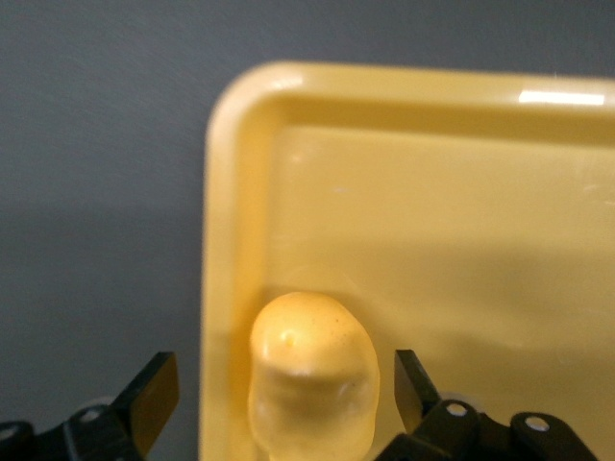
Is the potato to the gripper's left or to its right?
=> Confirmed: right.
